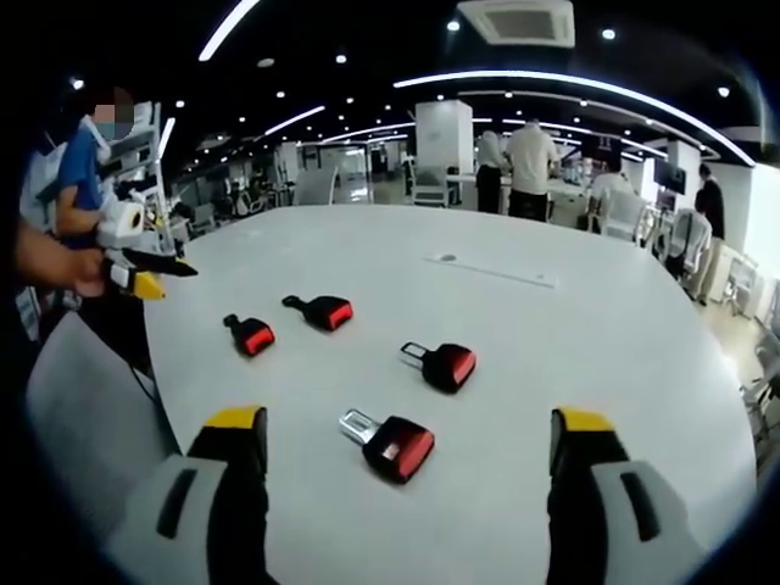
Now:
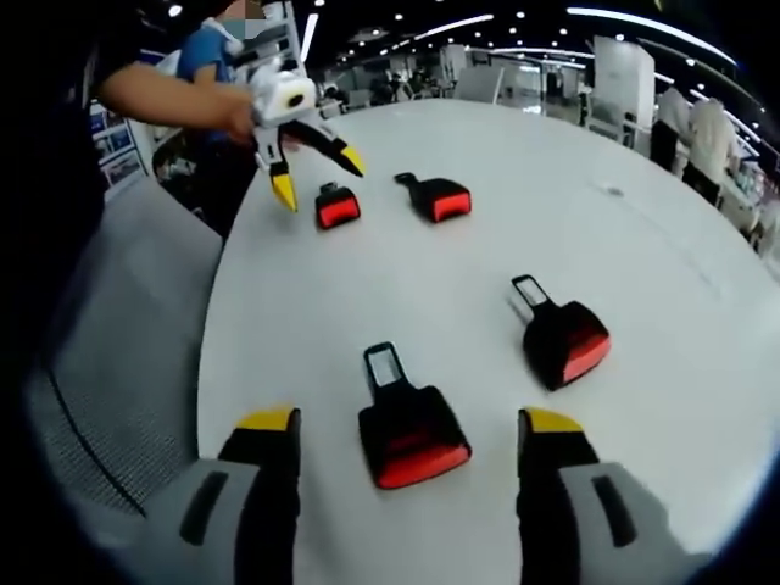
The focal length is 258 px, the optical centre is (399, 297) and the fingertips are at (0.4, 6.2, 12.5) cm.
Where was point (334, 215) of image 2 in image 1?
[256, 343]
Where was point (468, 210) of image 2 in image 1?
[351, 314]
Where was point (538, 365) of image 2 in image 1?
[437, 384]
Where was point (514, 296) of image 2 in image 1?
[406, 357]
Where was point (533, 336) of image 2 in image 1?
[428, 372]
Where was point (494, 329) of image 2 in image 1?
[402, 379]
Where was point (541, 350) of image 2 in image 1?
[437, 376]
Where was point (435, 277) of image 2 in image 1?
[351, 364]
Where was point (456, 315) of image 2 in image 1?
[376, 380]
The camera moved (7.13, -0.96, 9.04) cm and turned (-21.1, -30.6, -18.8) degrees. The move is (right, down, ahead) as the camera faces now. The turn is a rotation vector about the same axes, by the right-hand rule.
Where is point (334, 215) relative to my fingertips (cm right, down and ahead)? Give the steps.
Same point in image 1: (256, 343)
Lens distortion: too large to triangulate
Depth by eye ≈ 27.5 cm
Right of the camera ≈ -7.4 cm
Down from the camera ≈ -9.4 cm
From the fingertips = (right, down, depth) − fingertips = (-7.4, -9.4, 27.5) − (0.4, 6.2, 12.5) = (-7.8, -15.6, 15.0) cm
Between the fingers? no
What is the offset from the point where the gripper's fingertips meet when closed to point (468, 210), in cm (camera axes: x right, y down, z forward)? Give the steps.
Same point in image 1: (351, 314)
Lens distortion: too large to triangulate
Depth by eye ≈ 26.2 cm
Right of the camera ≈ 7.5 cm
Down from the camera ≈ -9.5 cm
From the fingertips = (right, down, depth) − fingertips = (7.5, -9.5, 26.2) − (0.4, 6.2, 12.5) = (7.1, -15.7, 13.7) cm
Between the fingers? no
